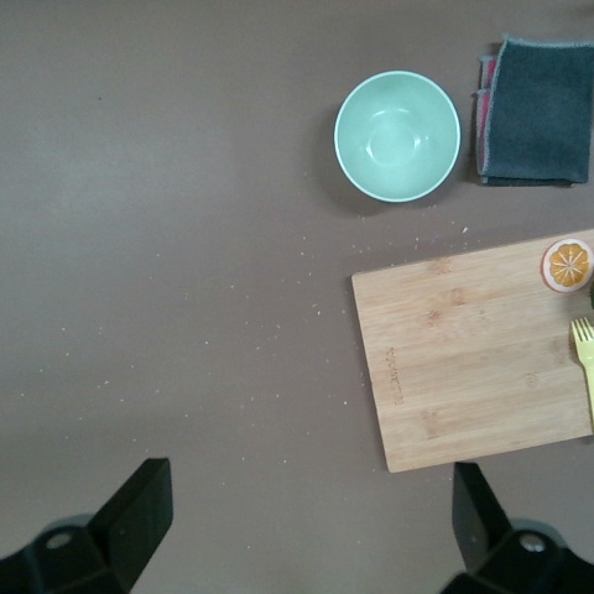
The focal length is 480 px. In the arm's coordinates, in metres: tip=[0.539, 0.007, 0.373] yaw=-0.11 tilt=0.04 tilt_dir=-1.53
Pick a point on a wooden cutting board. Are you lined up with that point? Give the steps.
Wooden cutting board: pixel (478, 376)
Going straight down, the gripper lands at: (333, 301)
Error right in the image ~ 0.162 m
Error up in the image ~ -0.087 m
Image right, in the arm's axes = (cos(yaw), sin(yaw)) = (cos(-0.11), sin(-0.11)) = (0.994, -0.110)
Image up, in the arm's axes = (-sin(yaw), cos(yaw)) = (0.110, 0.994)
Move = error right * image right + error up * image up = 0.162 * (0.994, -0.110) + (-0.087) * (0.110, 0.994) = (0.151, -0.104) m
Target = tip + move = (0.539, 0.007) + (0.151, -0.104) = (0.690, -0.097) m
Distance to move = sqrt(0.151**2 + (-0.104)**2) = 0.183 m
Lined up (within 0.02 m)? 0.183 >= 0.02, so no
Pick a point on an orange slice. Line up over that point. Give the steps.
Orange slice: pixel (569, 260)
Going straight down, the gripper lands at: (333, 301)
Error right in the image ~ 0.255 m
Error up in the image ~ 0.044 m
Image right, in the arm's axes = (cos(yaw), sin(yaw)) = (cos(-0.11), sin(-0.11)) = (0.994, -0.110)
Image up, in the arm's axes = (-sin(yaw), cos(yaw)) = (0.110, 0.994)
Move = error right * image right + error up * image up = 0.255 * (0.994, -0.110) + 0.044 * (0.110, 0.994) = (0.258, 0.016) m
Target = tip + move = (0.539, 0.007) + (0.258, 0.016) = (0.797, 0.023) m
Distance to move = sqrt(0.258**2 + 0.016**2) = 0.258 m
Lined up before the move (within 0.02 m)? 0.258 >= 0.02, so no
